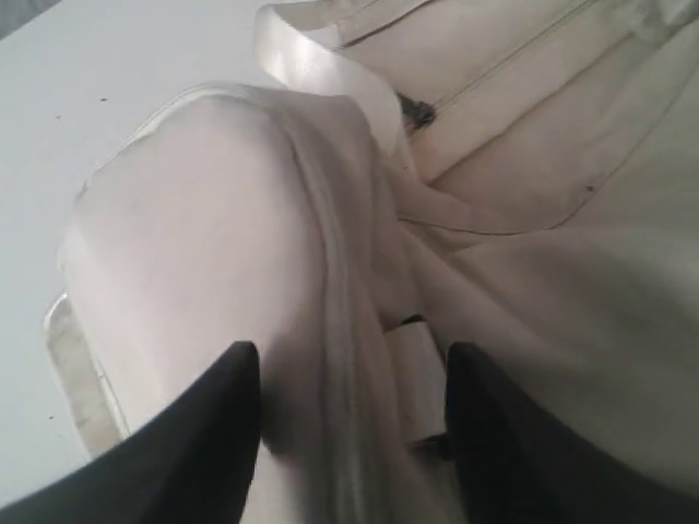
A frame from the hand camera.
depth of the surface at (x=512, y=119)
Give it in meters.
Roughly 0.296 meters.

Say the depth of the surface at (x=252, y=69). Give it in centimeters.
It's roughly 40.3 centimeters from the lens.

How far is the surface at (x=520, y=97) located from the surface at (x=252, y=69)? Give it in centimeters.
Best guess: 20.2 centimeters.

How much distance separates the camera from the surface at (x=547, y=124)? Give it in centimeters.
Close to 29.4 centimeters.

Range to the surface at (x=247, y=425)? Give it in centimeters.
Its depth is about 10.5 centimeters.

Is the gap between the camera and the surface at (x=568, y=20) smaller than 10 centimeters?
no

